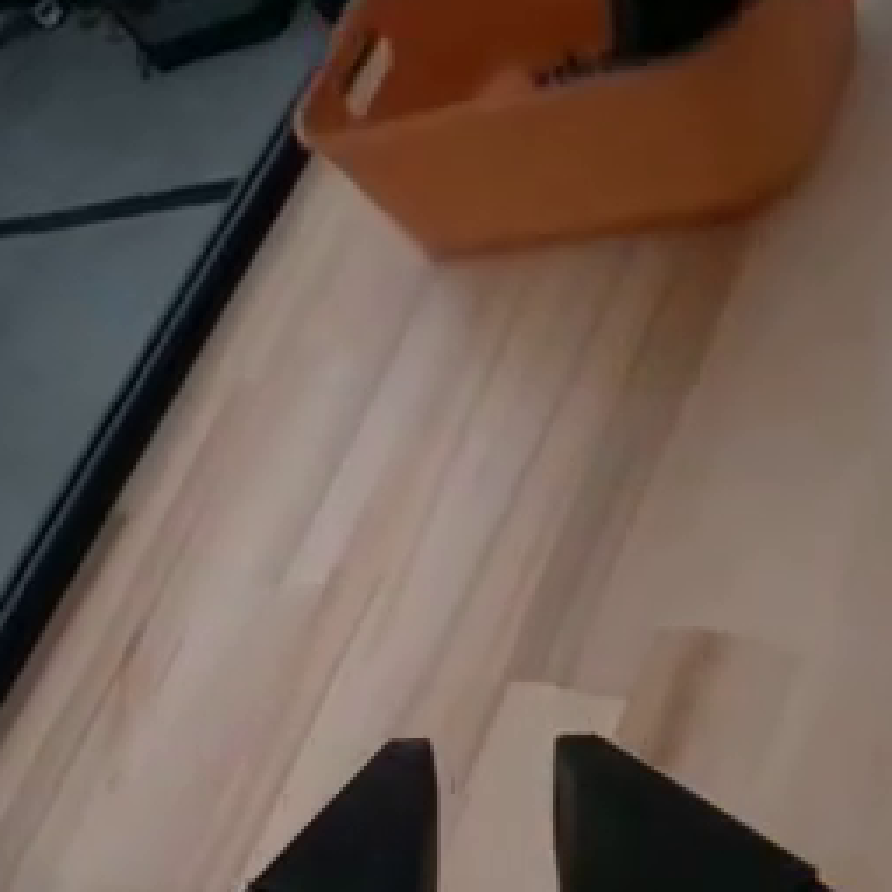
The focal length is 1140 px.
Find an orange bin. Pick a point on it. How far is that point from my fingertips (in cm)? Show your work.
Where the fingertips would meet: pixel (480, 793), depth: about 11.0 cm
Orange bin: pixel (512, 152), depth: about 41.6 cm
Forward = object depth - fingertip depth = 41.6 - 11.0 = 30.6 cm
Right of the fingertips: about 4.1 cm
Down from the fingertips: about -18.2 cm
Total distance = sqrt(forward^2 + right^2 + down^2) = sqrt(30.6^2 + 4.1^2 + (-18.2)^2) = 35.8 cm
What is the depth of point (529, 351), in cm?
44.0
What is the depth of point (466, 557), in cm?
40.4
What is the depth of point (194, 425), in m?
0.54
